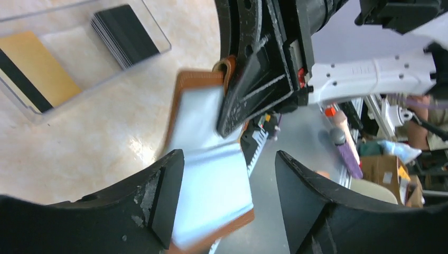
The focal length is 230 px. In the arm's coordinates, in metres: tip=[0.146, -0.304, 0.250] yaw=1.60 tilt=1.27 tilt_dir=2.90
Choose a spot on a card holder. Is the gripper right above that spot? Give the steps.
Card holder: at (208, 169)
Spot straight below the gripper: (117, 177)
Gap right in the picture ≈ 0.023 m
Gap up in the picture ≈ -0.003 m
Picture right, in the arm's axes = (cos(yaw), sin(yaw)) = (cos(1.60), sin(1.60)) = (-0.029, 1.000)
Picture up, in the arm's axes = (-sin(yaw), cos(yaw)) = (-1.000, -0.029)
Move = gap right · picture right + gap up · picture up = 0.023 · (-0.029, 1.000) + (-0.003) · (-1.000, -0.029) = (0.002, 0.023) m
Target = tip + move = (0.146, -0.304) + (0.002, 0.023) = (0.148, -0.281) m
Distance to move = √(0.002² + 0.023²) = 0.023 m
Lined up (within 0.02 m)? 0.023 ≥ 0.02, so no
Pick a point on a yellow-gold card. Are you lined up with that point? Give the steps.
Yellow-gold card: at (34, 69)
Spot straight below the gripper: (117, 177)
Gap right in the picture ≈ -0.115 m
Gap up in the picture ≈ 0.108 m
Picture right, in the arm's axes = (cos(yaw), sin(yaw)) = (cos(1.60), sin(1.60)) = (-0.029, 1.000)
Picture up, in the arm's axes = (-sin(yaw), cos(yaw)) = (-1.000, -0.029)
Move = gap right · picture right + gap up · picture up = -0.115 · (-0.029, 1.000) + 0.108 · (-1.000, -0.029) = (-0.105, -0.118) m
Target = tip + move = (0.146, -0.304) + (-0.105, -0.118) = (0.041, -0.422) m
Distance to move = √((-0.105)² + (-0.118)²) = 0.158 m
Lined up (within 0.02 m)? 0.158 ≥ 0.02, so no
